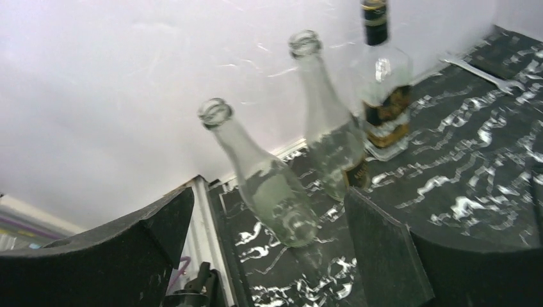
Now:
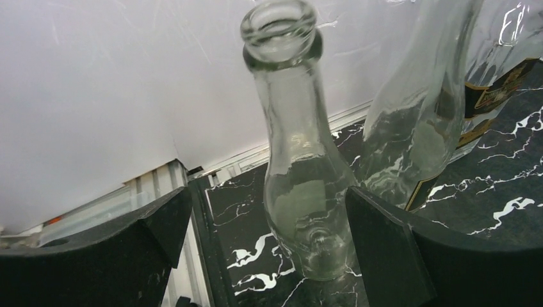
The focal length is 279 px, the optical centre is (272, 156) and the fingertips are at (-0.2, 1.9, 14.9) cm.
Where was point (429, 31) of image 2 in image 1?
[308, 92]
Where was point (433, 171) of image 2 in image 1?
[350, 164]
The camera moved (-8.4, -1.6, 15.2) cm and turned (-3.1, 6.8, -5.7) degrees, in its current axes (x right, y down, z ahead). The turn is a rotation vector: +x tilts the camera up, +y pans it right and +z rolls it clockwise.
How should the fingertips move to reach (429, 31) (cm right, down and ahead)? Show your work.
Match in image 1: (308, 92)
Lens distortion: small
With the camera's turn undone = (308, 92) rotated by (3.1, -6.8, 5.7) degrees = (282, 79)
Disparity in x = 282 - 429 = -147 px
Pixels from centre = 282 - 272 = 10 px
Depth = (focal length * move right - pixels from centre * move ahead) / disparity = (279 * (-8.4) - 10 * 15.2) / (-147) = (-2343.6 - 152) / (-147) = -2495.6 / (-147) = 17.0 cm
Right of the camera: about 9.8 cm
Down from the camera: about -7.7 cm
From the fingertips = (right, down, depth) - fingertips = (9.8, -7.7, 17.0) - (-0.2, 1.9, 14.9) = (10.0, -9.6, 2.1) cm
Would closing now pinch that exact spot? no
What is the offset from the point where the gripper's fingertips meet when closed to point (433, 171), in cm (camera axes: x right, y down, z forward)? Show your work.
Match in image 1: (350, 164)
Lens distortion: small
With the camera's turn undone = (350, 164) rotated by (3.1, -6.8, 5.7) degrees = (315, 155)
Disparity in x = 315 - 433 = -118 px
Pixels from centre = 315 - 272 = 43 px
Depth = (focal length * move right - pixels from centre * move ahead) / disparity = (279 * (-8.4) - 43 * 15.2) / (-118) = (-2343.6 - 653.6) / (-118) = -2997.2 / (-118) = 25.4 cm
Right of the camera: about 14.9 cm
Down from the camera: about 1.3 cm
From the fingertips = (right, down, depth) - fingertips = (14.9, 1.3, 25.4) - (-0.2, 1.9, 14.9) = (15.1, -0.6, 10.5) cm
Would closing now pinch that exact spot? no
